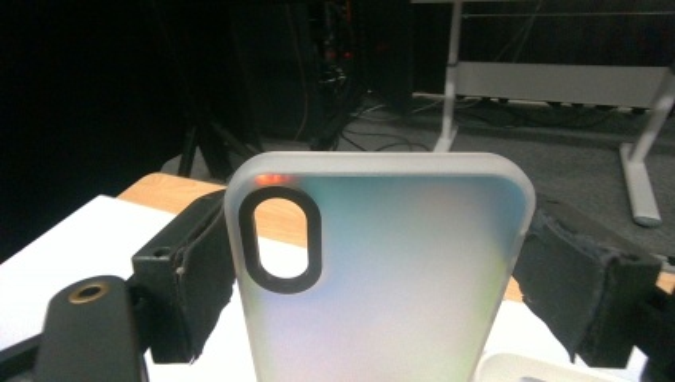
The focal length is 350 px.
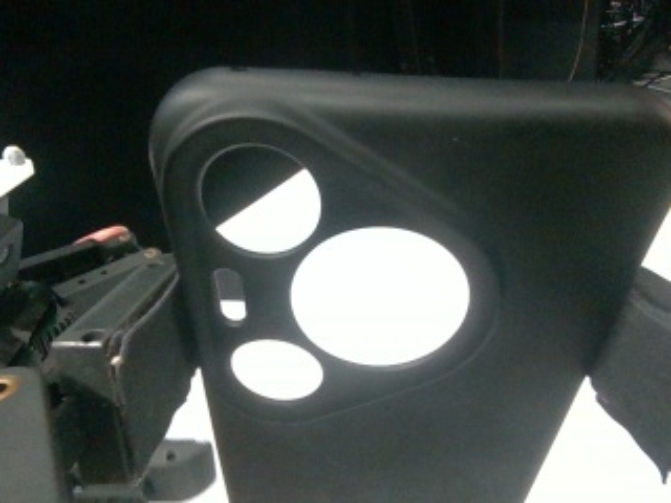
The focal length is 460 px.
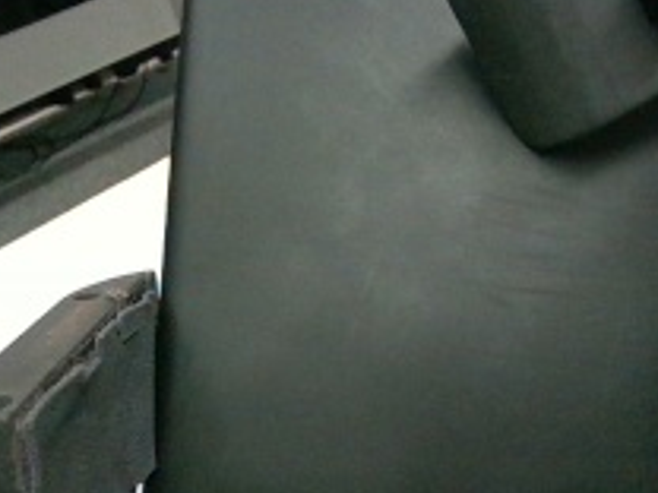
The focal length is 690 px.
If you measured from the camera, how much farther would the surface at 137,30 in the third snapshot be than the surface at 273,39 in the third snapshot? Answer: around 1.702m
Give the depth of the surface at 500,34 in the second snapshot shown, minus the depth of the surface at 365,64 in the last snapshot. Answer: 1.262m
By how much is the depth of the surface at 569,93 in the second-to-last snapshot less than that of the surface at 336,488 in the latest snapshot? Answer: 0.024m
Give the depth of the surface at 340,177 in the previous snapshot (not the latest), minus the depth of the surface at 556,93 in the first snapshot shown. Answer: -1.343m
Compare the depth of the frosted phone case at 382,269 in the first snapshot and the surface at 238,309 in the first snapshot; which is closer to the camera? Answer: the frosted phone case at 382,269 in the first snapshot
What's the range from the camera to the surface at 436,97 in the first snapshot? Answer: around 1.963m
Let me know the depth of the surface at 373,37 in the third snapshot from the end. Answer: around 1.756m
